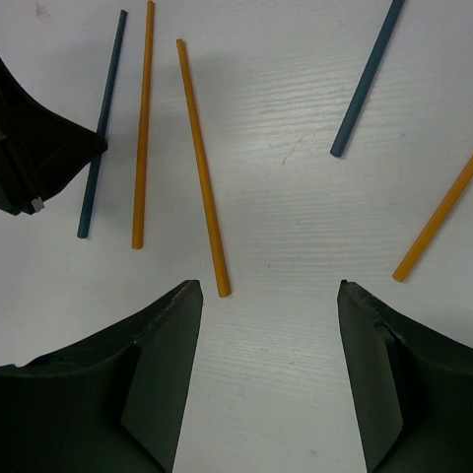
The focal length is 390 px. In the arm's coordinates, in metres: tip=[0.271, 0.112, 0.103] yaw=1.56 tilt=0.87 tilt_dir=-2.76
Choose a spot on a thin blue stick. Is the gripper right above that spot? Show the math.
Thin blue stick: at (348, 123)
Going straight down, the gripper lands at: (337, 258)
Gap right in the image ≈ 0.007 m
Gap up in the image ≈ 0.081 m
Image right, in the arm's axes = (cos(yaw), sin(yaw)) = (cos(1.56), sin(1.56)) = (0.011, 1.000)
Image up, in the arm's axes = (-sin(yaw), cos(yaw)) = (-1.000, 0.011)
Move = gap right × image right + gap up × image up = 0.007 × (0.011, 1.000) + 0.081 × (-1.000, 0.011) = (-0.081, 0.008) m
Target = tip + move = (0.271, 0.112) + (-0.081, 0.008) = (0.190, 0.120) m
Length of the move = √((-0.081)² + 0.008²) = 0.081 m
Lined up (within 0.02 m)? 0.081 ≥ 0.02, so no
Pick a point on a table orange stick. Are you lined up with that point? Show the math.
Table orange stick: at (224, 288)
Going straight down, the gripper lands at: (337, 258)
Gap right in the image ≈ -0.081 m
Gap up in the image ≈ -0.025 m
Image right, in the arm's axes = (cos(yaw), sin(yaw)) = (cos(1.56), sin(1.56)) = (0.011, 1.000)
Image up, in the arm's axes = (-sin(yaw), cos(yaw)) = (-1.000, 0.011)
Move = gap right × image right + gap up × image up = -0.081 × (0.011, 1.000) + (-0.025) × (-1.000, 0.011) = (0.024, -0.081) m
Target = tip + move = (0.271, 0.112) + (0.024, -0.081) = (0.295, 0.031) m
Length of the move = √(0.024² + (-0.081)²) = 0.084 m
Lined up (within 0.02 m)? 0.084 ≥ 0.02, so no
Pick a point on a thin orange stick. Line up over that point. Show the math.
Thin orange stick: at (143, 138)
Going straight down, the gripper lands at: (337, 258)
Gap right in the image ≈ -0.152 m
Gap up in the image ≈ 0.085 m
Image right, in the arm's axes = (cos(yaw), sin(yaw)) = (cos(1.56), sin(1.56)) = (0.011, 1.000)
Image up, in the arm's axes = (-sin(yaw), cos(yaw)) = (-1.000, 0.011)
Move = gap right × image right + gap up × image up = -0.152 × (0.011, 1.000) + 0.085 × (-1.000, 0.011) = (-0.087, -0.151) m
Target = tip + move = (0.271, 0.112) + (-0.087, -0.151) = (0.184, -0.039) m
Length of the move = √((-0.087)² + (-0.151)²) = 0.174 m
Lined up to begin with (within 0.02 m)? 0.174 ≥ 0.02, so no
